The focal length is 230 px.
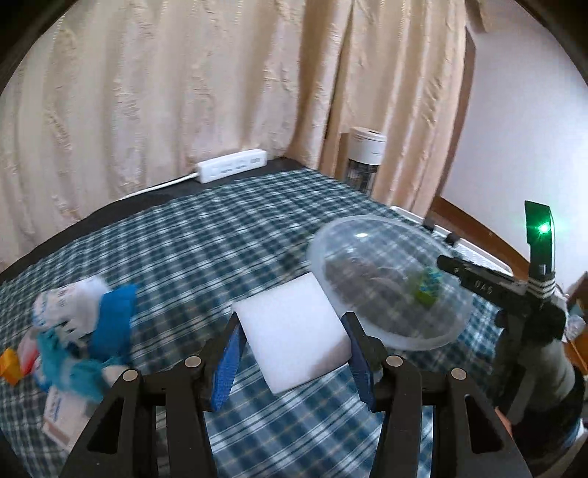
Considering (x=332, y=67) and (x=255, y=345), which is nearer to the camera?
(x=255, y=345)

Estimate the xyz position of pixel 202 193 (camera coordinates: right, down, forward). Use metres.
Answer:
(-0.191, -0.132, 0.425)

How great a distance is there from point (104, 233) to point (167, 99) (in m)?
0.290

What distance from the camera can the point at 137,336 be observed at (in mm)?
189

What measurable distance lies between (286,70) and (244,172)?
0.299 m

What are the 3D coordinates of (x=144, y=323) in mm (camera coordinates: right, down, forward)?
(-168, 72, 203)

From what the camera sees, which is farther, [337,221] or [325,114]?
[325,114]

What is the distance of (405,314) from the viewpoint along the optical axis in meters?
0.247

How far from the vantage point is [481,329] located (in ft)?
0.742

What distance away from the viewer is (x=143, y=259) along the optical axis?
0.275 m

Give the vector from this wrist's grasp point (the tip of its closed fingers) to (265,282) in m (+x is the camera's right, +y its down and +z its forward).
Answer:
(-0.036, -0.006, 0.136)

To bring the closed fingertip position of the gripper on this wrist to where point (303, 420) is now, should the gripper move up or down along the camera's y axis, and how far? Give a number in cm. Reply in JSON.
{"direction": "down", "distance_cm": 10.2}

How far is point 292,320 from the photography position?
0.328 feet

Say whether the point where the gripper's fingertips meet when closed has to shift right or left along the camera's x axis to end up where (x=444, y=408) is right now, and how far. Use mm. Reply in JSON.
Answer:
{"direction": "right", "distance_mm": 49}

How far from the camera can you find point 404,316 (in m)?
0.244

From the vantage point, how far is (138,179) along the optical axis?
1.274ft

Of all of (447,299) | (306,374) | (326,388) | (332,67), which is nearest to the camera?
(306,374)

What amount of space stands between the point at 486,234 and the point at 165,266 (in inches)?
111.34

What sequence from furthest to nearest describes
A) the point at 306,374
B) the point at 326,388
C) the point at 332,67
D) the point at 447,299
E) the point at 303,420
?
1. the point at 332,67
2. the point at 447,299
3. the point at 326,388
4. the point at 303,420
5. the point at 306,374

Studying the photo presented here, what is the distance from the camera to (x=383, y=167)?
87.8cm

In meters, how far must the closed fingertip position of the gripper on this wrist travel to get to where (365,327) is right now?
0.090

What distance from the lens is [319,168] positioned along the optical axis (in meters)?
0.674

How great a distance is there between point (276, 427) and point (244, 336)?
111mm

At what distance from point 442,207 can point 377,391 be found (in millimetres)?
2816

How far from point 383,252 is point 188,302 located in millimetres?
281

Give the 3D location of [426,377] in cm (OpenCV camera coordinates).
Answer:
(4.7, 4.3, 6.4)

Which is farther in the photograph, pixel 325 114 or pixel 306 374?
pixel 325 114
